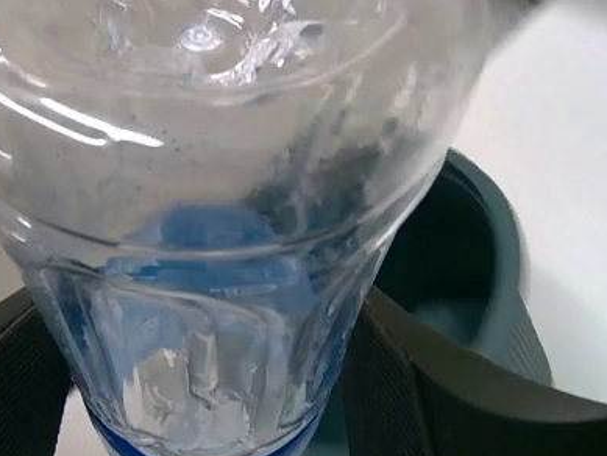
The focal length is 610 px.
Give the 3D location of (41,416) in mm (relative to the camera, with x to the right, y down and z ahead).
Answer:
(-43, 31, 96)

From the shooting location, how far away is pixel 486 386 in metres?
0.08

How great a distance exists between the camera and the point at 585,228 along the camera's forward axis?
59.5 centimetres

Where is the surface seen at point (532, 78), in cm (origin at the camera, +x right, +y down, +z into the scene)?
(25.1, -16.5, 70.0)

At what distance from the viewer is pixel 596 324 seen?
553 millimetres

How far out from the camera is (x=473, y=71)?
760 millimetres

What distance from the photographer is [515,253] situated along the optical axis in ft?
1.16

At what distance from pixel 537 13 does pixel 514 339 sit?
1.738 ft

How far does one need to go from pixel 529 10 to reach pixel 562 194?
0.906ft

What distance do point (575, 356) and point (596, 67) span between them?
0.31m

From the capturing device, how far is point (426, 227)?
489mm

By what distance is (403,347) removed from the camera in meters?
0.10

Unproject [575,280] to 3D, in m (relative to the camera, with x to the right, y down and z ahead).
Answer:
(0.241, 0.046, 0.578)

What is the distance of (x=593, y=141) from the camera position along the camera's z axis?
2.070 feet

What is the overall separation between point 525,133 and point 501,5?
0.23m

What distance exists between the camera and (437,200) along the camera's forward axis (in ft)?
1.50
